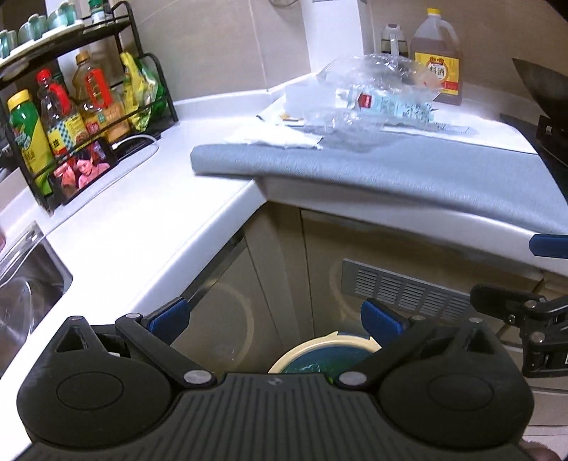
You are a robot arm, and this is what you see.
point (486, 109) z distance from camera: 47.3 cm
point (59, 164) observed depth: 38.6 cm
depth at point (240, 243): 33.4 cm
sensor-to-point (410, 325) distance: 9.4 cm
deeper object, point (196, 138) vs point (475, 275): Point (196, 138)
